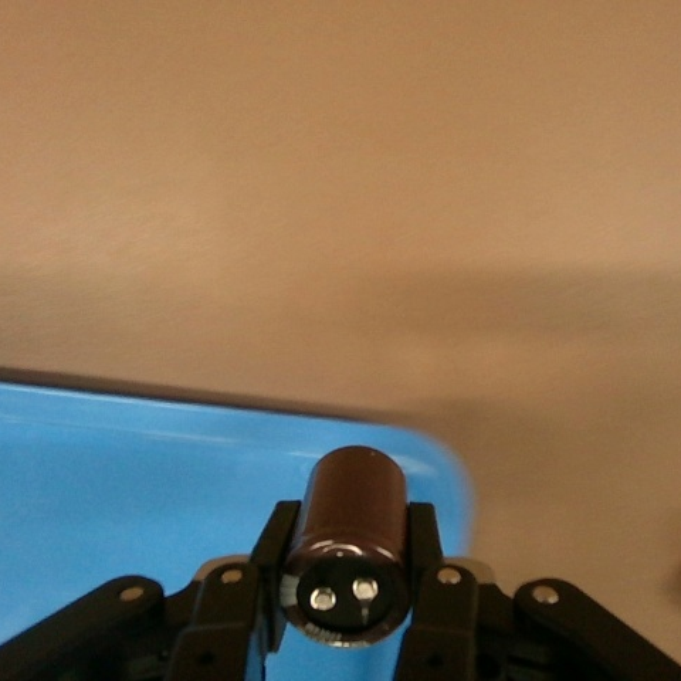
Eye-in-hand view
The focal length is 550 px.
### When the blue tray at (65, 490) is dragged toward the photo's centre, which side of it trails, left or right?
left

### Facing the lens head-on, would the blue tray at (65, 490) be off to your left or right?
right

